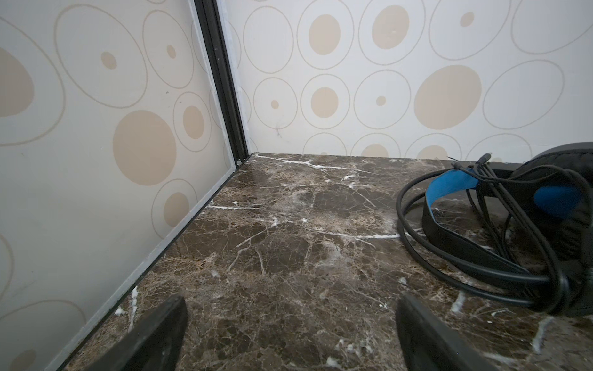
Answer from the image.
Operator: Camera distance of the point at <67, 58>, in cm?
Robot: 22.4 centimeters.
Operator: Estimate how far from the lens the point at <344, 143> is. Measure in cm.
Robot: 48.5 centimeters.
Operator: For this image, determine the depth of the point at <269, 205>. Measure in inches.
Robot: 13.6 inches.
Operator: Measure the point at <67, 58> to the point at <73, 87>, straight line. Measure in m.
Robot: 0.027 meters.
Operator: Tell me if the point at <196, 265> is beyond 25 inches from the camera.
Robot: No.
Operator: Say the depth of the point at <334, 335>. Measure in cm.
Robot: 19.1 centimeters.
